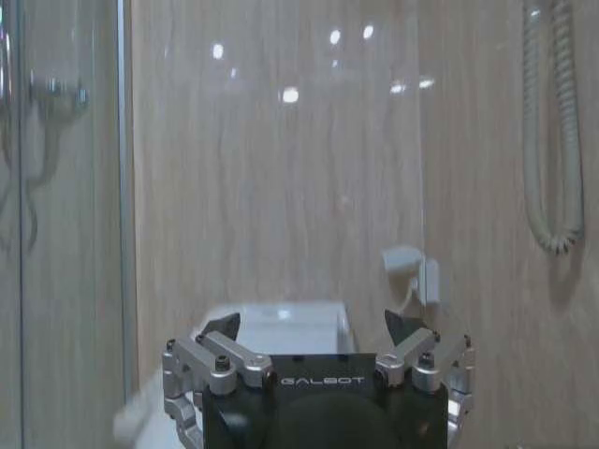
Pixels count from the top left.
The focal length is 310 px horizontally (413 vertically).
distance from camera to pixel (196,79) in metres? Just the number. -> 0.920
Estimate the camera's range to pixel (305,143). Measure in metres. Just the number. -> 0.890
the depth at pixel (224,53) in metres? Just the number. -> 0.915
Compute the depth of pixel (208,132) in camera coordinates. Measure in metres. Just the number. -> 0.914
Could you estimate how far pixel (368,44) is from the camera in metres? Just the number. -> 0.876
Tell me how far into the scene pixel (224,81) sits, measured from the camera. Measure in metres. Just the number. -> 0.912
